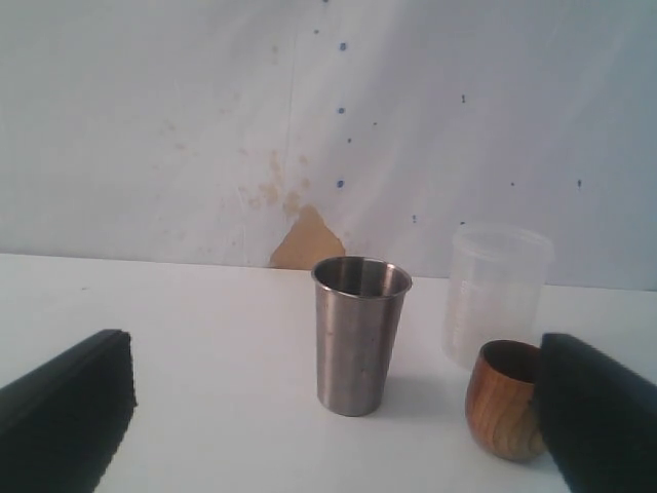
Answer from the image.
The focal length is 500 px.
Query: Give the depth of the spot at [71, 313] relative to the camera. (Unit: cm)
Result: 58.8 cm.
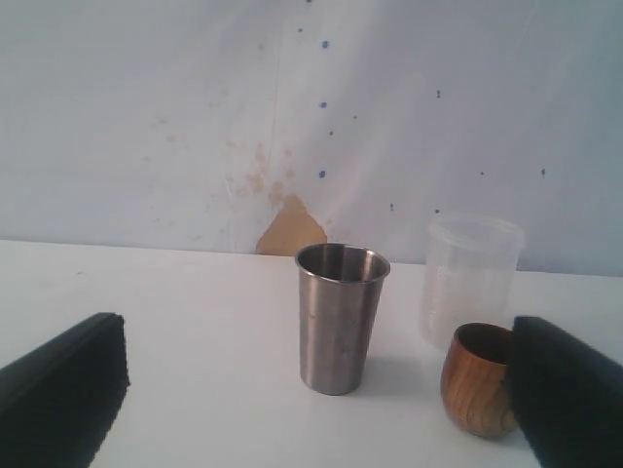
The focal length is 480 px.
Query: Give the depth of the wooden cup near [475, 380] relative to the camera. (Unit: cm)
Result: 39.1 cm.
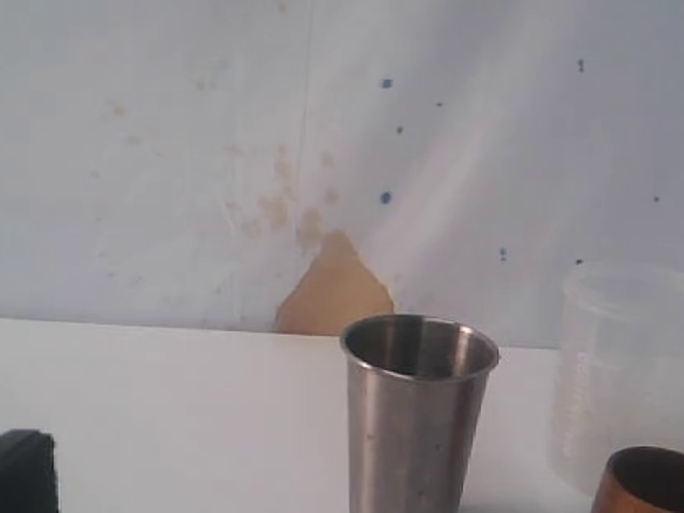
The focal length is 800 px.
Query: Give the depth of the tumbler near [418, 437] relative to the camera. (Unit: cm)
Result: 41.0 cm.
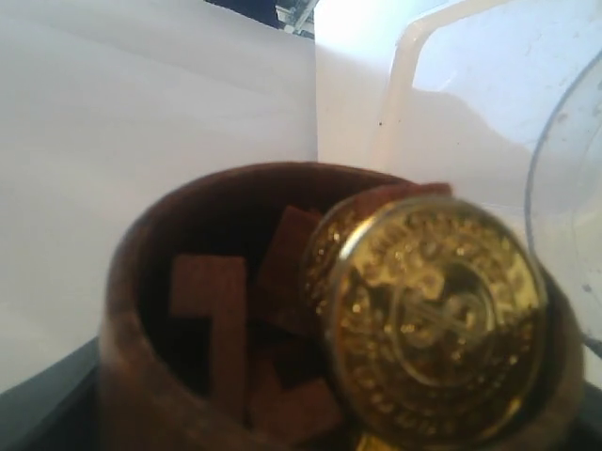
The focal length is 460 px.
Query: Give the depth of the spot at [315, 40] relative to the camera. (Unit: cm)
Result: 67.3 cm.
